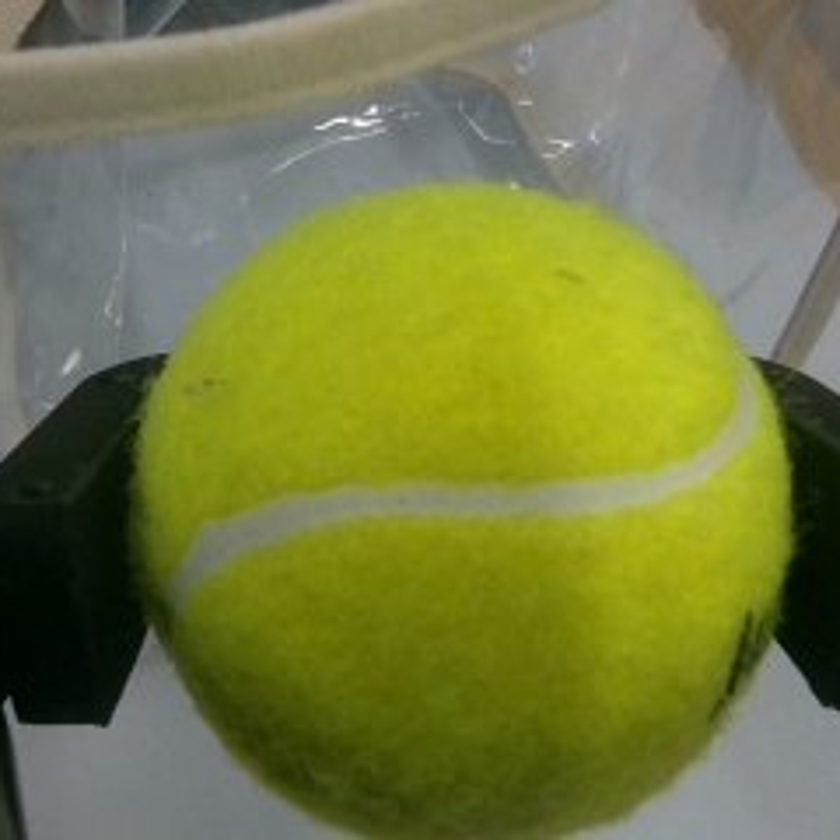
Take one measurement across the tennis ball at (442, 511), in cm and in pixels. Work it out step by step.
Physical size ~ 6.4 cm
Opposite edges: (134, 511), (789, 511)
Size in pixels = 789 - 134 = 655 px
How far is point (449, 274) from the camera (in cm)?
6.9
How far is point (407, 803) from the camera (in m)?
0.06
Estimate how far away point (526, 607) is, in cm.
6.0
